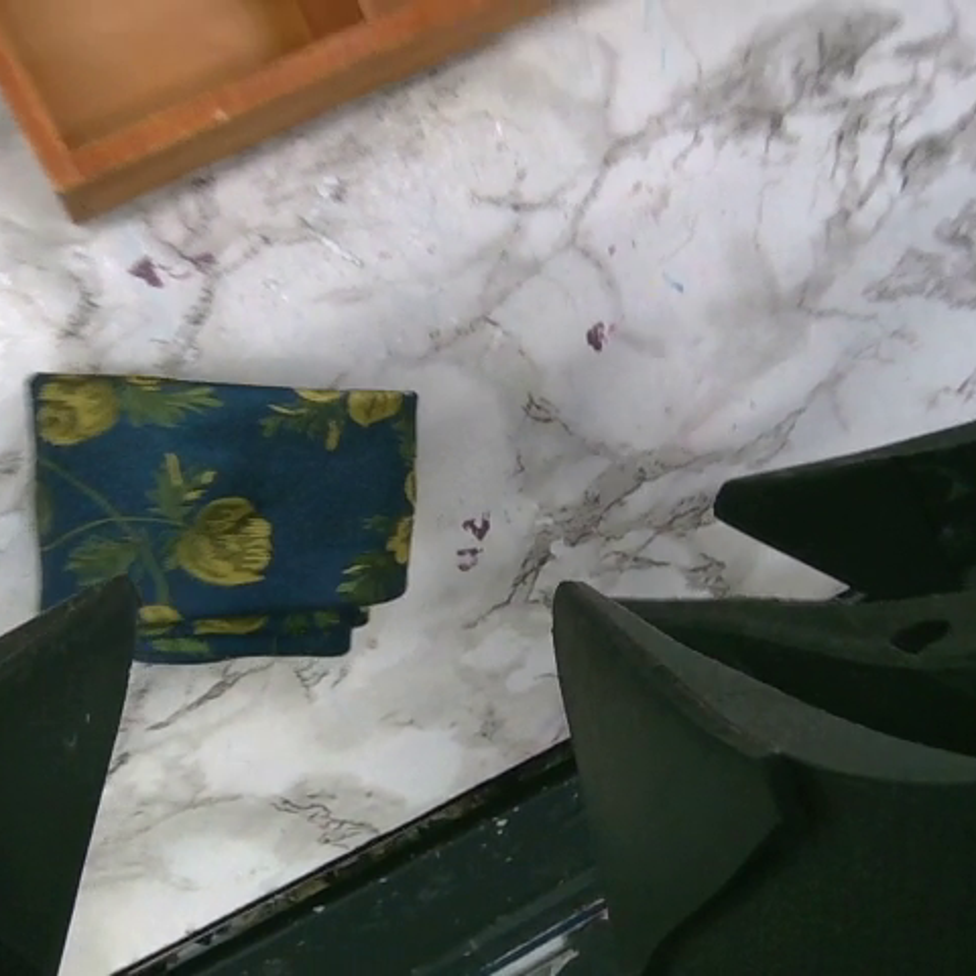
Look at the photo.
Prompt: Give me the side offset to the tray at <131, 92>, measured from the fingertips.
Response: 2.5 in left

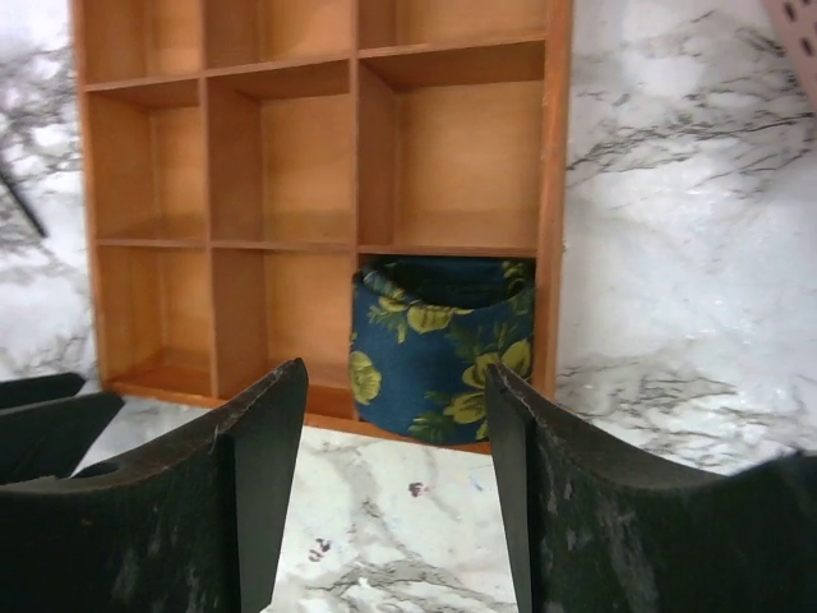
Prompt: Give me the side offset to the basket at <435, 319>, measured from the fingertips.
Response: 0.6 in right

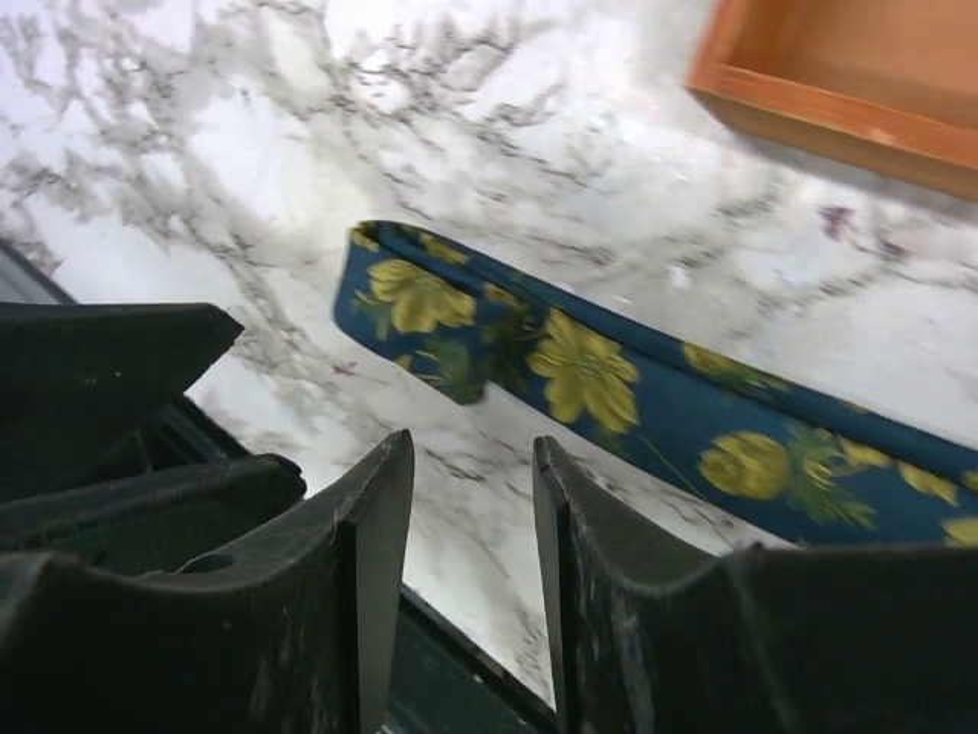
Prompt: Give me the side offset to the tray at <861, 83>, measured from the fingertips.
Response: 4.0 in right

